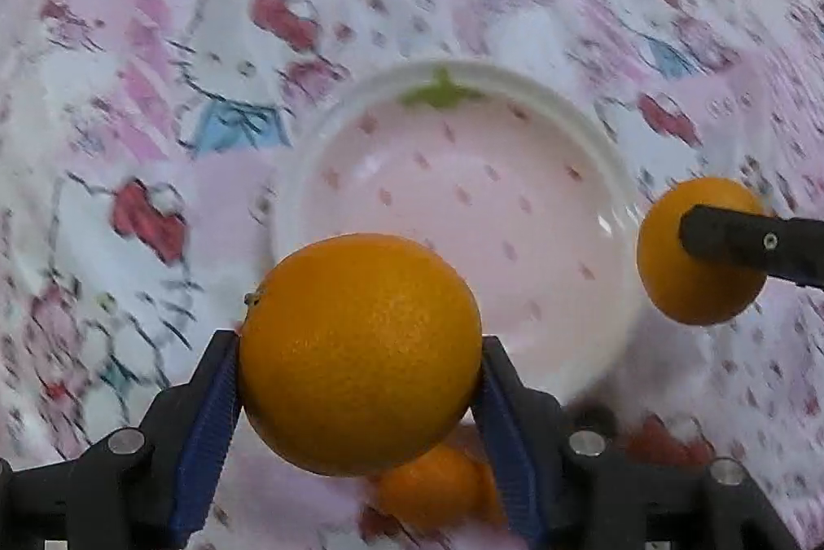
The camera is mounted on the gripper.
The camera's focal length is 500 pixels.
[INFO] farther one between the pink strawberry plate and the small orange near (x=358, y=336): The pink strawberry plate.
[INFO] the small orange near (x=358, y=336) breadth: 5.2 centimeters.
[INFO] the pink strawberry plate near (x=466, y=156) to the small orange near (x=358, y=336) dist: 20.7 centimeters.
